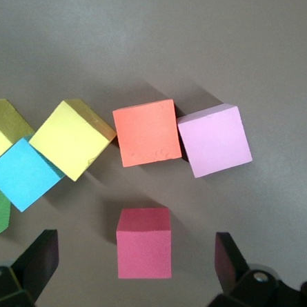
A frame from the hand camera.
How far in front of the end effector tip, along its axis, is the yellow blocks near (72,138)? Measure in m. Around 0.116 metres
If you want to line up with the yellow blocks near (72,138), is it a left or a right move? Left
